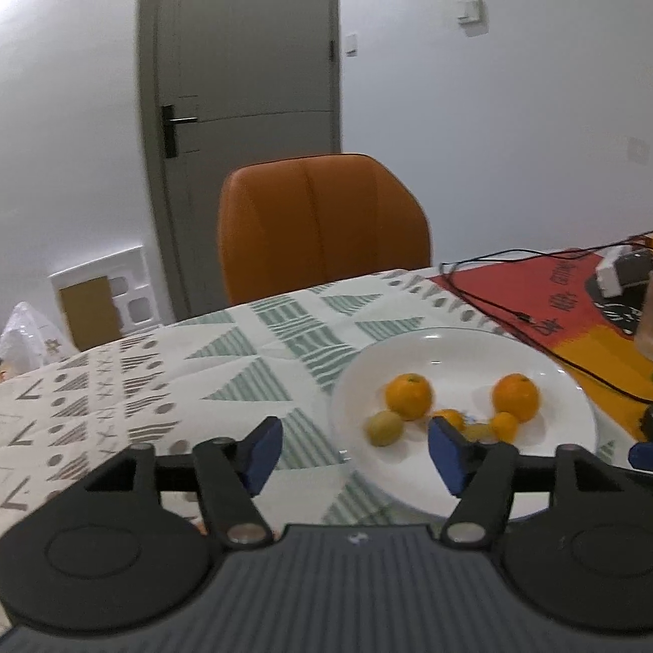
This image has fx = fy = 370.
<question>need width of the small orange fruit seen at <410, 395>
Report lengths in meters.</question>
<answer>Around 0.04 meters across.</answer>
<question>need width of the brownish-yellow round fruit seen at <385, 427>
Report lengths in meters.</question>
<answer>Around 0.03 meters across.</answer>
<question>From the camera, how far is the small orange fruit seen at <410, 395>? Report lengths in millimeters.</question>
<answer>Approximately 281 millimeters.</answer>
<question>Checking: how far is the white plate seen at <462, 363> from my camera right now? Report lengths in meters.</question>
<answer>0.33 meters.</answer>
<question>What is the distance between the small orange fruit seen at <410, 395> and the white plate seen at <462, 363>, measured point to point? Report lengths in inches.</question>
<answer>~3 inches</answer>
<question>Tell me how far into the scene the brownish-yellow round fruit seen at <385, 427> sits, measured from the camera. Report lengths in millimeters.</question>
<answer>Depth: 263 millimeters.</answer>
